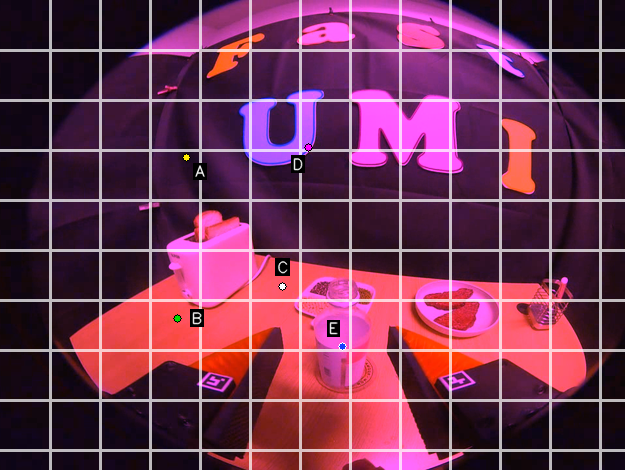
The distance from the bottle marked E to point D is 0.625m.
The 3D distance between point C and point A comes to 0.808m.
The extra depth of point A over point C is 0.284m.
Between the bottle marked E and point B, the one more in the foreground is the bottle marked E.
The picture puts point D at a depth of 0.617m.
